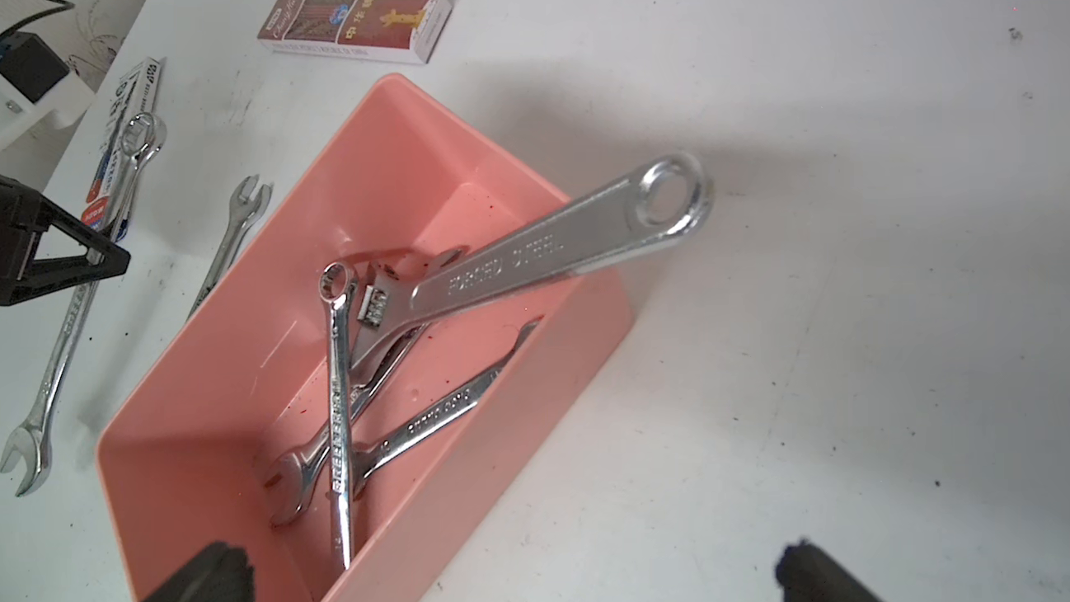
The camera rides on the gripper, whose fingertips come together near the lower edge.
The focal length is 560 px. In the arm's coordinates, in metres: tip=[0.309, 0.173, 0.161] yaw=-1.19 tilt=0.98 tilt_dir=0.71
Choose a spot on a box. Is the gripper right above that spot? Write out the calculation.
Box: pixel (354, 25)
Going straight down, the gripper lands at: (668, 556)
Offset right in the image ≈ -0.194 m
Offset up in the image ≈ 0.342 m
Image right, in the arm's axes = (cos(yaw), sin(yaw)) = (cos(-1.19), sin(-1.19)) = (0.372, -0.928)
Image up, in the arm's axes = (-sin(yaw), cos(yaw)) = (0.928, 0.372)
Move = offset right × image right + offset up × image up = -0.194 × (0.372, -0.928) + 0.342 × (0.928, 0.372) = (0.245, 0.307) m
Target = tip + move = (0.309, 0.173) + (0.245, 0.307) = (0.554, 0.480) m
Length of the move = √(0.245² + 0.307²) = 0.393 m
Lined up (within 0.02 m)? 0.393 ≥ 0.02, so no
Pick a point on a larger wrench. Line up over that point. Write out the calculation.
Larger wrench: pixel (606, 228)
Going straight down, the gripper lands at: (668, 556)
Offset right in the image ≈ 0.010 m (measured in the arm's xy plane; from this camera angle, the point appears left of the landing spot)
Offset up in the image ≈ 0.089 m
Image right, in the arm's axes = (cos(yaw), sin(yaw)) = (cos(-1.19), sin(-1.19)) = (0.372, -0.928)
Image up, in the arm's axes = (-sin(yaw), cos(yaw)) = (0.928, 0.372)
Move = offset right × image right + offset up × image up = 0.010 × (0.372, -0.928) + 0.089 × (0.928, 0.372) = (0.086, 0.024) m
Target = tip + move = (0.309, 0.173) + (0.086, 0.024) = (0.395, 0.197) m
Length of the move = √(0.086² + 0.024²) = 0.089 m
Lined up before the move (within 0.02 m)? 0.089 ≥ 0.02, so no
